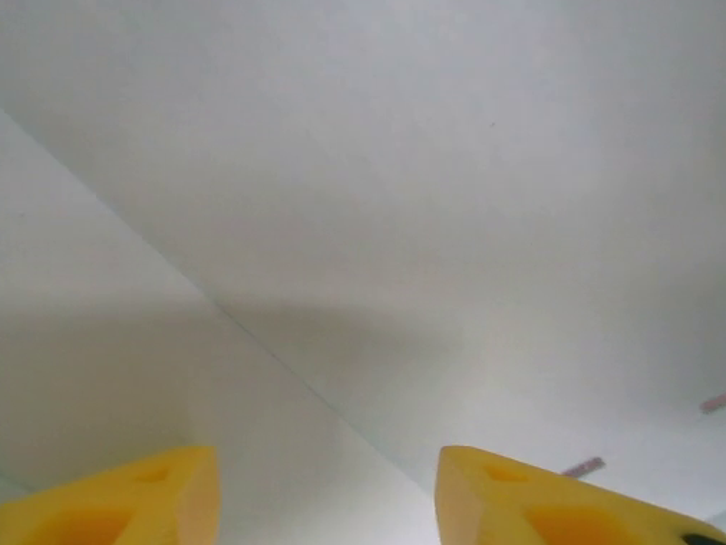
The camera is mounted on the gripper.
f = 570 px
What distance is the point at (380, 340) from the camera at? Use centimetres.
10.2 cm

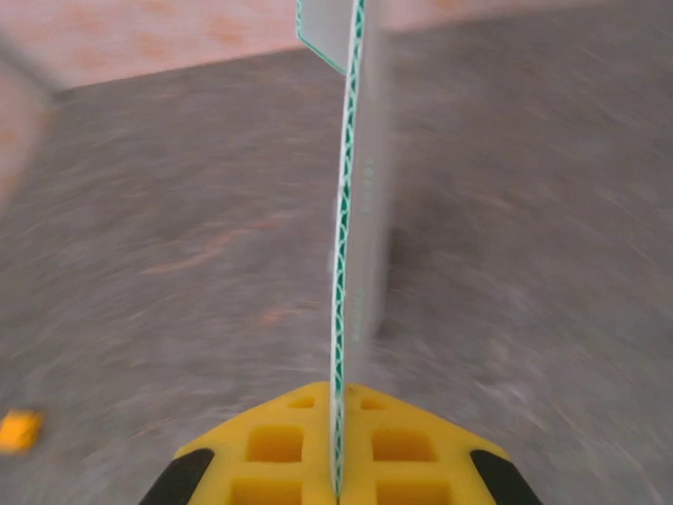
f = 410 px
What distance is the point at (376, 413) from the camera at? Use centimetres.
7.5 cm

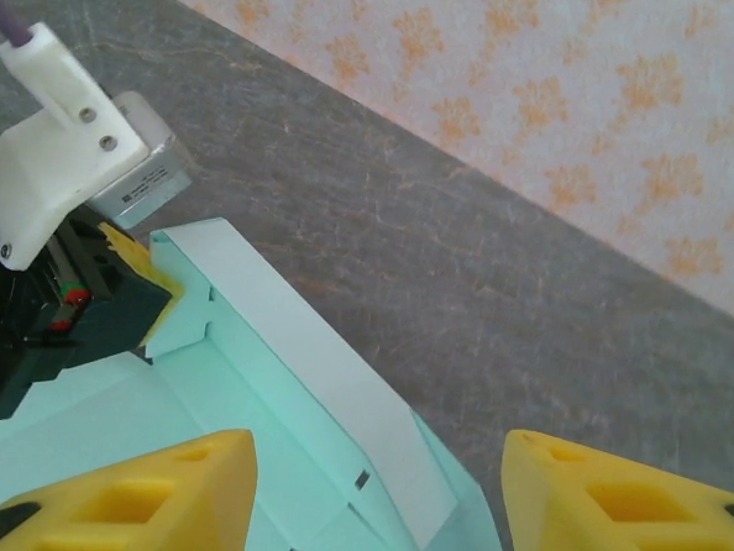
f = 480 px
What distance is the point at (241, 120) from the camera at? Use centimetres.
49.8 cm

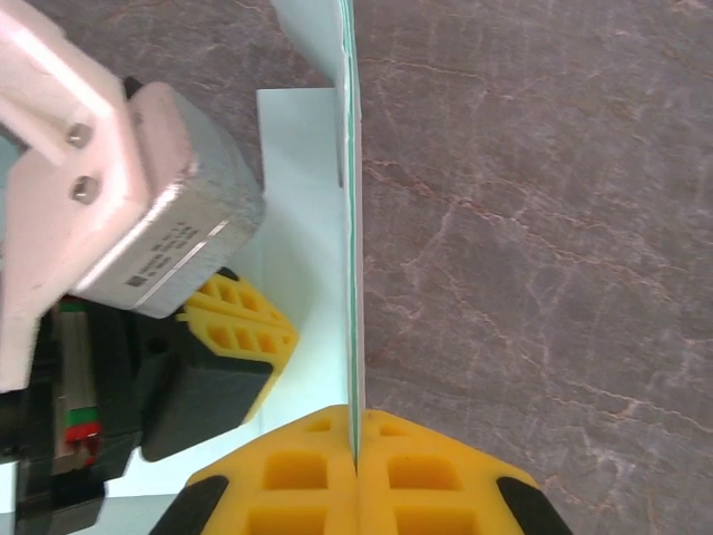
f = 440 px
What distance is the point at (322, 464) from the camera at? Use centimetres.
7.0 cm

